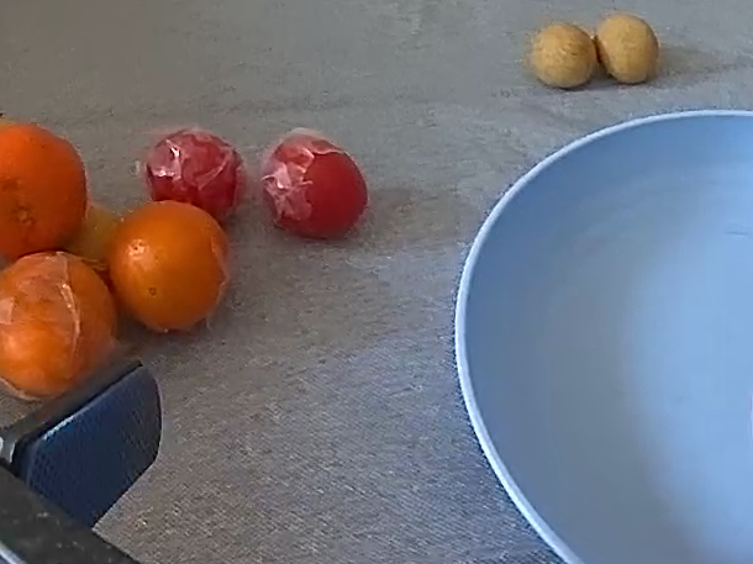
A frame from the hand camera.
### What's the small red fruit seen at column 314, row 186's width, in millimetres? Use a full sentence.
The span of the small red fruit seen at column 314, row 186 from edge to edge is 35 mm.

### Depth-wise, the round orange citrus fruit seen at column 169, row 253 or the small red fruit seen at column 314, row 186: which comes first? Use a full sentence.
Measured from the camera, the closer of the round orange citrus fruit seen at column 169, row 253 and the small red fruit seen at column 314, row 186 is the round orange citrus fruit.

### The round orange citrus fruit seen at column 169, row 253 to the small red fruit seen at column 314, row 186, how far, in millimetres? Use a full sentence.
The distance from the round orange citrus fruit seen at column 169, row 253 to the small red fruit seen at column 314, row 186 is 54 mm.

